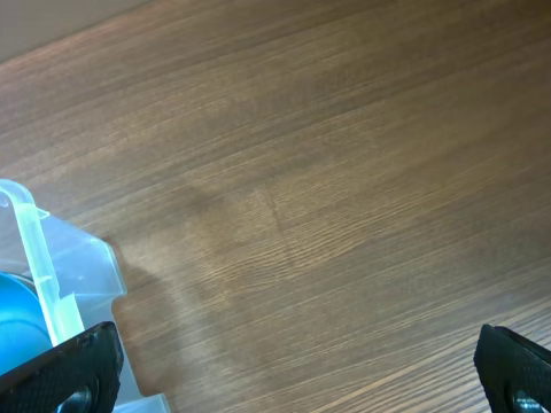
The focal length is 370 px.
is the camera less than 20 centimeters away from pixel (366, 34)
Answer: No.
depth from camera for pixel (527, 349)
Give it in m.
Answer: About 0.072 meters from the camera.
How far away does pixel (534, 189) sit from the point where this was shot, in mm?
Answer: Around 357 millimeters.
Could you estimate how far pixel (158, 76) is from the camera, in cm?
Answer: Maybe 45.5 centimeters.
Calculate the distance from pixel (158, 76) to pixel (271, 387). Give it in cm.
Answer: Somewhere around 36.7 centimeters.
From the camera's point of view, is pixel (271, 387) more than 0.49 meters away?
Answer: No.
